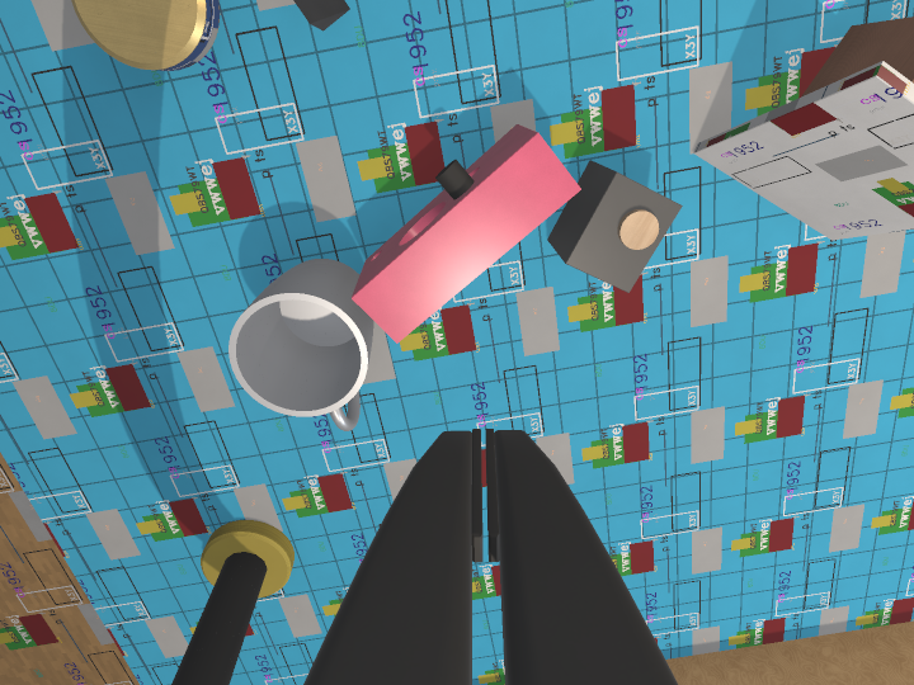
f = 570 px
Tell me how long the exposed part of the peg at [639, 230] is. 0.6 cm
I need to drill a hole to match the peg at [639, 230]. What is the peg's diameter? 2.7 cm
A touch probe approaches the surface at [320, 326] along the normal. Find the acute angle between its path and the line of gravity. 0 degrees
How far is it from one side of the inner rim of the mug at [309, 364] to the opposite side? 8.4 cm
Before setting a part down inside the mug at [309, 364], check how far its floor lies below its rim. 9.9 cm
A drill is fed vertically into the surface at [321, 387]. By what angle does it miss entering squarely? 88 degrees
